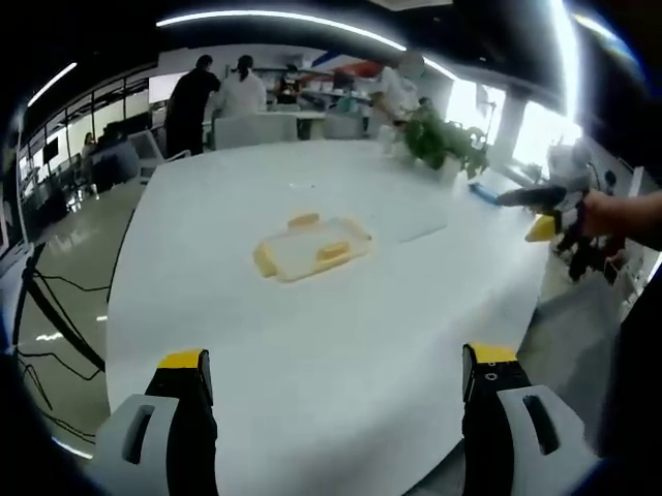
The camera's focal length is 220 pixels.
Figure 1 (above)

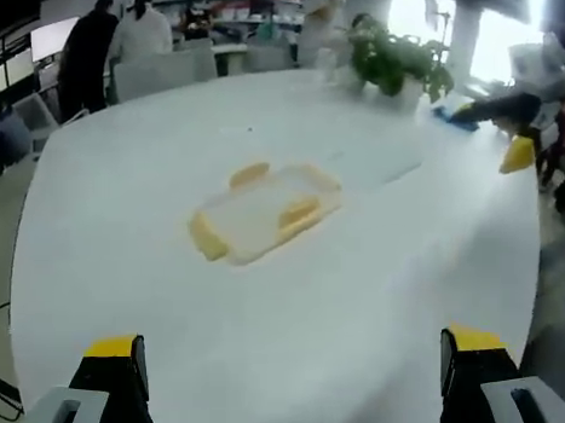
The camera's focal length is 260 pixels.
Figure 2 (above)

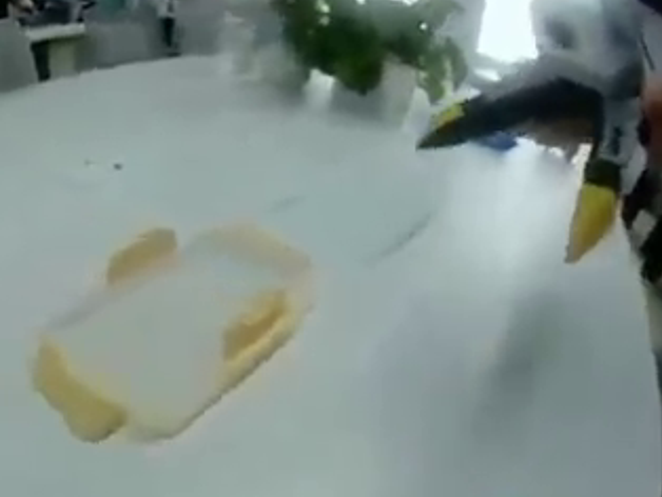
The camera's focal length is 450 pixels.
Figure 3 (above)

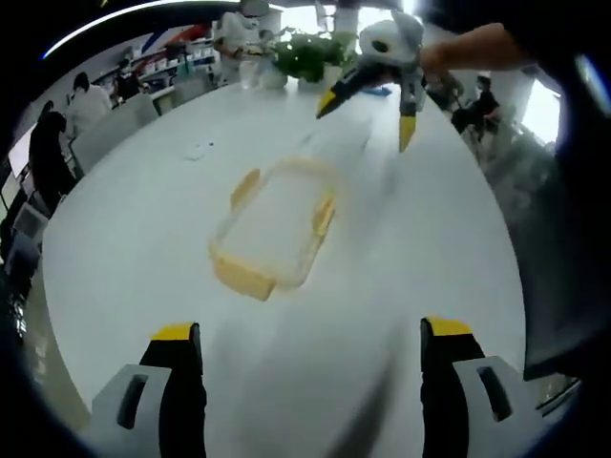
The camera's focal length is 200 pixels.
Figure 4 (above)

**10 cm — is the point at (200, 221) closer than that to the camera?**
nope

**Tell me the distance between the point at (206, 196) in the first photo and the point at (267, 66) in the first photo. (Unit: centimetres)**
I get 503 cm.

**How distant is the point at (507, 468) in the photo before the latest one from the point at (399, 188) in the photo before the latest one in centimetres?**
That's roughly 37 cm.

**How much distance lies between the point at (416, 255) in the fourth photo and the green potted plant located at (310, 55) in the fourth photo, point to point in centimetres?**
Around 73 cm.

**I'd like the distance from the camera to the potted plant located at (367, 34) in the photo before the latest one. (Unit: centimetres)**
75 cm from the camera.

